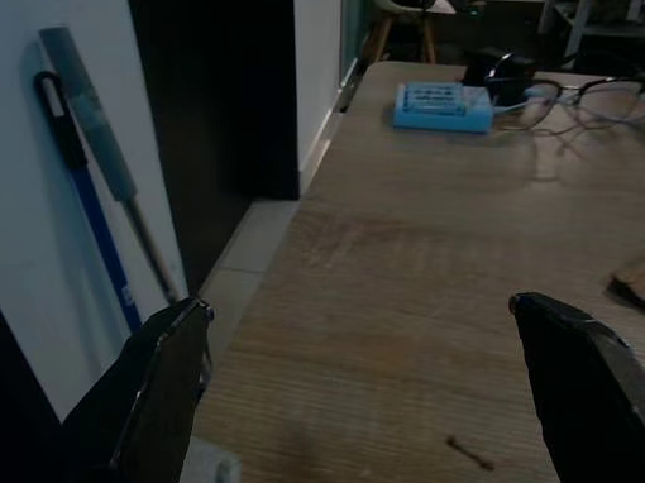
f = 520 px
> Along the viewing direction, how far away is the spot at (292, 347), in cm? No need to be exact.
It's roughly 24 cm from the lens.
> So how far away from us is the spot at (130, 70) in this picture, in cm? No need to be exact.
It's roughly 73 cm from the lens.
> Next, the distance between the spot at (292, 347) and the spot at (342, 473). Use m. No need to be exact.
Just about 0.07 m.
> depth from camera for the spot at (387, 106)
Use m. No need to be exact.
Its depth is about 0.49 m.
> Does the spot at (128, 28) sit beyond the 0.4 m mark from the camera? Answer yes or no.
Yes
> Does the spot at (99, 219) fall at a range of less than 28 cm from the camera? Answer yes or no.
No
